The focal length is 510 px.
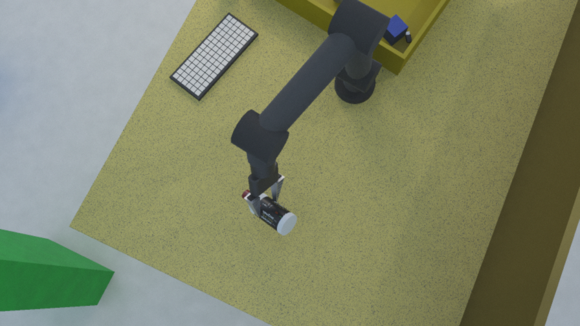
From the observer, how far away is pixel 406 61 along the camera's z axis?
162.6cm

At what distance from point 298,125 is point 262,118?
0.417 metres

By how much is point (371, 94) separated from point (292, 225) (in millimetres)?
505

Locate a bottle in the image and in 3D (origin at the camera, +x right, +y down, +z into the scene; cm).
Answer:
(274,214), at (-4.2, 14.2, 139.2)

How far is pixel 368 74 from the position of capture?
1469 millimetres

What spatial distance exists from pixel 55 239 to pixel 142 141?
1032mm

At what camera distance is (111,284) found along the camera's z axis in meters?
2.271

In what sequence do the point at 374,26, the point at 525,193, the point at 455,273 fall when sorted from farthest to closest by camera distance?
1. the point at 455,273
2. the point at 525,193
3. the point at 374,26

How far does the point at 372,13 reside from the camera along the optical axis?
1.117 meters

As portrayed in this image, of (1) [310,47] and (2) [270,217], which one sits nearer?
(2) [270,217]

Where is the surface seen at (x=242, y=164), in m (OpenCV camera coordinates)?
(-0.149, 0.005, 1.583)

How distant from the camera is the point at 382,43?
1541 millimetres

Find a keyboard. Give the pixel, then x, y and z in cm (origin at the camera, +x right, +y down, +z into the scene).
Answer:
[213,56], at (-25.0, -34.9, 165.9)

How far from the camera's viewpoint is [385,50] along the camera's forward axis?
1553mm

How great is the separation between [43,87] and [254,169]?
172.2cm

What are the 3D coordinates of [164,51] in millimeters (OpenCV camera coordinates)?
(-635, -563, 2549)

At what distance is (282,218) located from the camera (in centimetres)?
138.0

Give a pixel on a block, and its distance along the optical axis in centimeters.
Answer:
(395,30), 161.5 centimeters

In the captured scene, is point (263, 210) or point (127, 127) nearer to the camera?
point (263, 210)

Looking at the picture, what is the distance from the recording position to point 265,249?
151.6 cm
